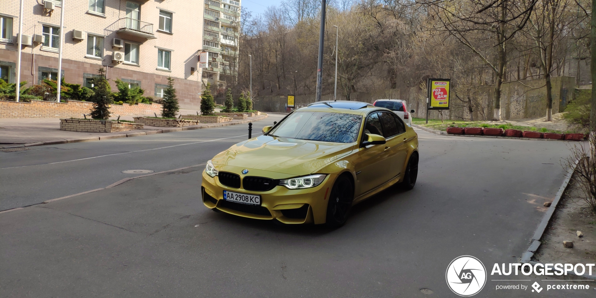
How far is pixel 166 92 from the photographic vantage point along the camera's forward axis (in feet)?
78.7

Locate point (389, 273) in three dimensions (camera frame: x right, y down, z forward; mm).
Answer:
(893, 1220, 4191)

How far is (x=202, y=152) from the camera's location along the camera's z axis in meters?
13.2

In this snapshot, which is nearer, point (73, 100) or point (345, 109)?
point (345, 109)

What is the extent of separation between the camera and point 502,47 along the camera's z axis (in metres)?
27.1

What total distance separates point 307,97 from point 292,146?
62539mm

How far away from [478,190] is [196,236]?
5.67 meters

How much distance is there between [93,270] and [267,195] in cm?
197

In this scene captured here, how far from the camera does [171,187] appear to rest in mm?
7832

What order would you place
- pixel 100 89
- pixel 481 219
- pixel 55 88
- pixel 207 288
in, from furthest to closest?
pixel 55 88 > pixel 100 89 > pixel 481 219 > pixel 207 288

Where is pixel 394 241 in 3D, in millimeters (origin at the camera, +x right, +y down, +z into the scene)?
(1168, 1120, 5164)

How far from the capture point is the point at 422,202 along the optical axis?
7246 millimetres

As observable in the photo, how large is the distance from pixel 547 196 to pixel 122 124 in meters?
16.7

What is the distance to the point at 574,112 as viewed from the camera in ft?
73.7

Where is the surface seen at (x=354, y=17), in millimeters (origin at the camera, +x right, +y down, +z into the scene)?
(7574, -17505, 56938)

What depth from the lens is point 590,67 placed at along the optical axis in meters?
7.77

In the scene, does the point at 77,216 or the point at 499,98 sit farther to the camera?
the point at 499,98

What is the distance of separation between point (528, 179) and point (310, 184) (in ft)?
21.6

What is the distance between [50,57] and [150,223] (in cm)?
3120

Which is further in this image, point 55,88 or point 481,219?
point 55,88

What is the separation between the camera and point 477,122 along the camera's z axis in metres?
27.5

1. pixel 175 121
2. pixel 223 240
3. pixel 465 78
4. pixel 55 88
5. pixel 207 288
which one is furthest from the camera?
pixel 465 78

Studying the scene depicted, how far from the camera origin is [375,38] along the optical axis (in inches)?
2217
